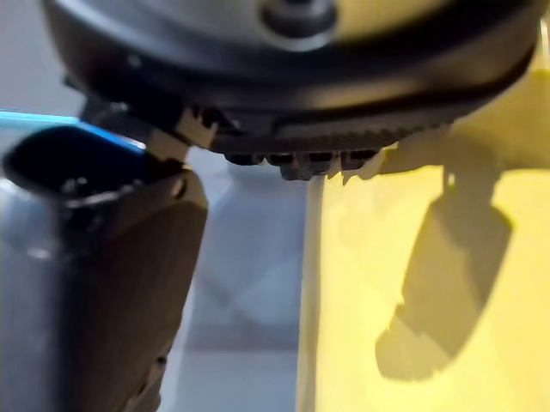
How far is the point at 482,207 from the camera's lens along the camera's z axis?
0.330ft

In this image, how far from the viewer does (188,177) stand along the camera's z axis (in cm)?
6.1

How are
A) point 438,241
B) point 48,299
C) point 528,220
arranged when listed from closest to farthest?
point 48,299 → point 528,220 → point 438,241

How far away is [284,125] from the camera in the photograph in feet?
0.203

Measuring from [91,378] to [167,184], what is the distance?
0.042 metres

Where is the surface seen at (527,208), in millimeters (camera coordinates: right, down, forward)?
(86, -2, 89)

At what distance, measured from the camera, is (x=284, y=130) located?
0.065 meters

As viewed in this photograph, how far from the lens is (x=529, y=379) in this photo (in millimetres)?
76

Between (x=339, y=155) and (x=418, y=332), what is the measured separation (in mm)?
96

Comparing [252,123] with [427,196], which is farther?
[427,196]

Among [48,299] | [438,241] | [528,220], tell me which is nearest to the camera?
[48,299]

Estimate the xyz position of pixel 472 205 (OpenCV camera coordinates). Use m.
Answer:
(0.078, -0.003, 0.104)

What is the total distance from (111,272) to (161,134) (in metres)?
0.029

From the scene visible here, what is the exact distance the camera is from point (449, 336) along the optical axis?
10.8cm

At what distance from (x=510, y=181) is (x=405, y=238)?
0.180 feet

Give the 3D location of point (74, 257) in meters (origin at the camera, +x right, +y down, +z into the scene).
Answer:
(-0.034, 0.007, 0.042)

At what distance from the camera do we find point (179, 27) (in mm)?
43

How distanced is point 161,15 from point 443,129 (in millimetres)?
121

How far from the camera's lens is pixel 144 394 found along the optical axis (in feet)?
0.233

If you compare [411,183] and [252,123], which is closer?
[252,123]

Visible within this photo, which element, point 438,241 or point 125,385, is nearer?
point 125,385

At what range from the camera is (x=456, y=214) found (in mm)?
110

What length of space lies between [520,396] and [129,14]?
0.139 metres
